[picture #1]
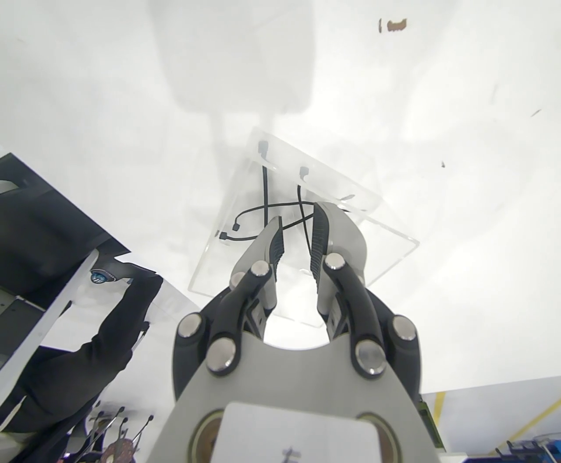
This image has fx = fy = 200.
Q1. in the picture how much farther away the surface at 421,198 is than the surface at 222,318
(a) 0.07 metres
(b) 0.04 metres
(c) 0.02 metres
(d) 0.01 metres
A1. a

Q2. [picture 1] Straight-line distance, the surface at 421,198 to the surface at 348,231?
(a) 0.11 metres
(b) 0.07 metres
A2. b

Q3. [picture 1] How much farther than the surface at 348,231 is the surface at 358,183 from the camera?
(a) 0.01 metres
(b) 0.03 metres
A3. b

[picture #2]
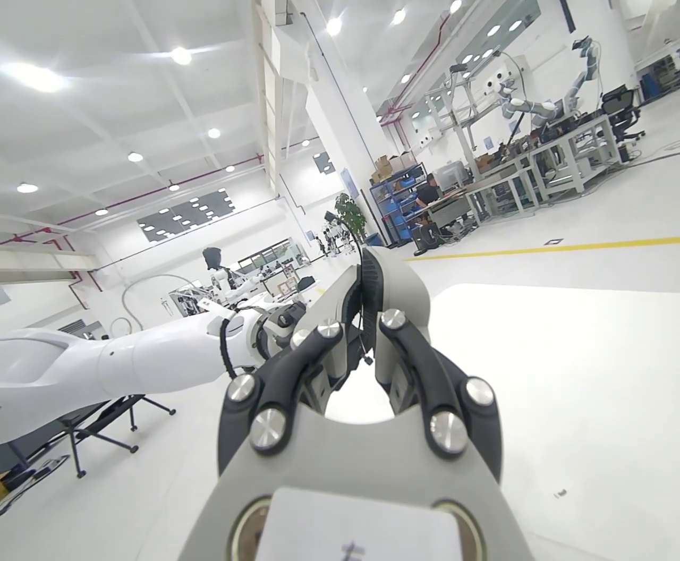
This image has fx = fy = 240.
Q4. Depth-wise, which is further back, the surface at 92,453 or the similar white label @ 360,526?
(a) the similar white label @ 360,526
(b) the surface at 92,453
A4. b

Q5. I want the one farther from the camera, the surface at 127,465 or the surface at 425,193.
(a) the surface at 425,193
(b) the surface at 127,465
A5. a

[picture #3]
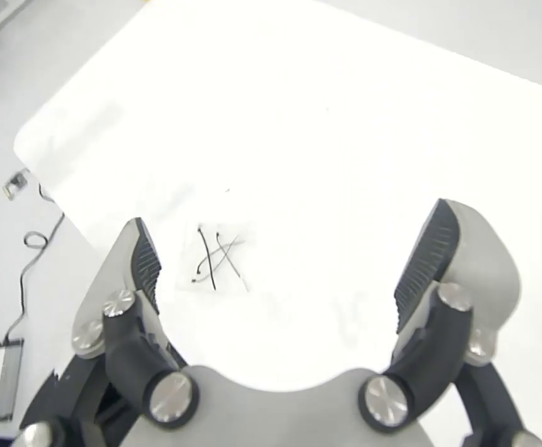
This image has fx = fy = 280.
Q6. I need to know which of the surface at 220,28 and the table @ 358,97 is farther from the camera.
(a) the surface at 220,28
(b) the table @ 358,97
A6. a

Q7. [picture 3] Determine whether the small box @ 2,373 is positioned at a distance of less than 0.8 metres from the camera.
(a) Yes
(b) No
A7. b

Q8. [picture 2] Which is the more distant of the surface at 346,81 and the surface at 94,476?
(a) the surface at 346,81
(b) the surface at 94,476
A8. a

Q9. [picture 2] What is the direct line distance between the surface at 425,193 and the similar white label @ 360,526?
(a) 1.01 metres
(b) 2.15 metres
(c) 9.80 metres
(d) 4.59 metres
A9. d

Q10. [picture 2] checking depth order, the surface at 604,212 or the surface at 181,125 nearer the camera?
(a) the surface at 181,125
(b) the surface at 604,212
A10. b

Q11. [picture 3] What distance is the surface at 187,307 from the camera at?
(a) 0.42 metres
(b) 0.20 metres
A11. a

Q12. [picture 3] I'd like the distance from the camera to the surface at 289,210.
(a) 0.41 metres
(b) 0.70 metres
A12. a

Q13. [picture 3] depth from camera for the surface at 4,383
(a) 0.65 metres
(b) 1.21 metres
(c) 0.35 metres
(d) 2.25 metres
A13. b

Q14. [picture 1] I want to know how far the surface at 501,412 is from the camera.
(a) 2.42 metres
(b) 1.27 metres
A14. a

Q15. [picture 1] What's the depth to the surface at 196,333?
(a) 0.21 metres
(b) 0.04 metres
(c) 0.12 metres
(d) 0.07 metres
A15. d

